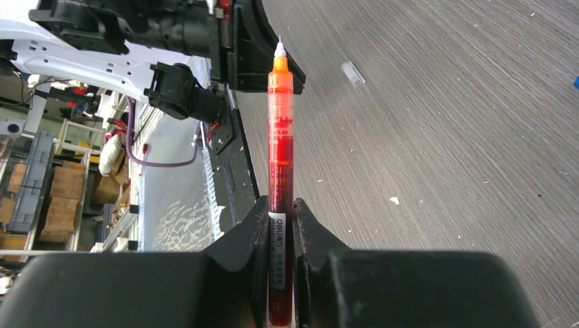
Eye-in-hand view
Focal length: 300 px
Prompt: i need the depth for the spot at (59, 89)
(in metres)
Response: 1.246 m

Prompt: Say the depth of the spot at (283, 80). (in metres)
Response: 0.109 m

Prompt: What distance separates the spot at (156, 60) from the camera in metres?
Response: 0.530 m

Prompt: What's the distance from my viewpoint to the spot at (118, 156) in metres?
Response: 3.290 m

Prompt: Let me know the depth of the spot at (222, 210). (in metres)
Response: 0.531 m

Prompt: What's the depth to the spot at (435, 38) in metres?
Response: 0.308 m

